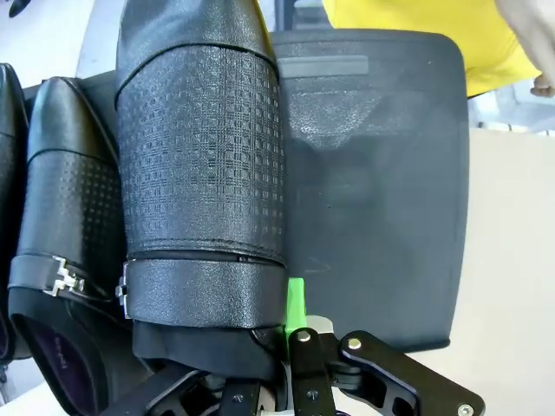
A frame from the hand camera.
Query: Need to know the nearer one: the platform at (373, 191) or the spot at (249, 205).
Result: the spot at (249, 205)
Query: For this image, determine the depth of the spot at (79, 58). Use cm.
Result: approx. 136.9 cm
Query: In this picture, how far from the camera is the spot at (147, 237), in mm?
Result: approx. 96 mm
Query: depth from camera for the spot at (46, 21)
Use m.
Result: approx. 1.427 m
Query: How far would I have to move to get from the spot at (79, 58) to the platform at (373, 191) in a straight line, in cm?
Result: approx. 186.4 cm
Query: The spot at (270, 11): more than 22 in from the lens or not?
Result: yep
